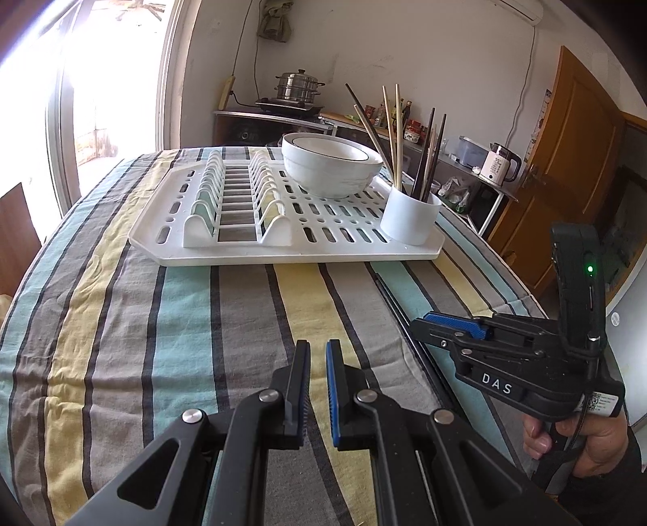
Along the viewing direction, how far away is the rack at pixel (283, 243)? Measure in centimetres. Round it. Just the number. 24
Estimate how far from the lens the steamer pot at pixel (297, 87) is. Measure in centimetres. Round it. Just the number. 112
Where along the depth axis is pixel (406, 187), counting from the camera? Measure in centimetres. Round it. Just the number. 31
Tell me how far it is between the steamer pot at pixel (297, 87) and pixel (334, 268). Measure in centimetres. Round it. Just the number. 144
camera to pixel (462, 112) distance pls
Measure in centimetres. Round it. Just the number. 117
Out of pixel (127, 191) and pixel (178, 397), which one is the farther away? pixel (127, 191)
